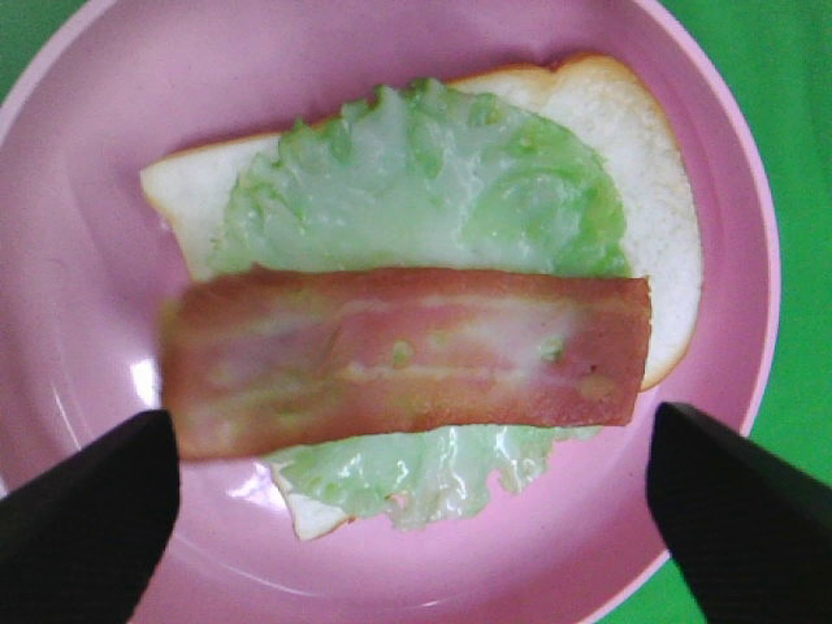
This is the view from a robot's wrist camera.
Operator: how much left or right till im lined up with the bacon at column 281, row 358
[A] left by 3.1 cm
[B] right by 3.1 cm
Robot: [A] left by 3.1 cm
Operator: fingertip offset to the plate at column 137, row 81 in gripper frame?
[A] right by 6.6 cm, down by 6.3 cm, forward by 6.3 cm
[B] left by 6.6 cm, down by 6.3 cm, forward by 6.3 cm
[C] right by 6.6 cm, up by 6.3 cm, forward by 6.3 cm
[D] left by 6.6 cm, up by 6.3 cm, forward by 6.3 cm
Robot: [D] left by 6.6 cm, up by 6.3 cm, forward by 6.3 cm
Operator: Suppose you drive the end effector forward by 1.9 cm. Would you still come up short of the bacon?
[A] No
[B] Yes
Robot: [B] Yes
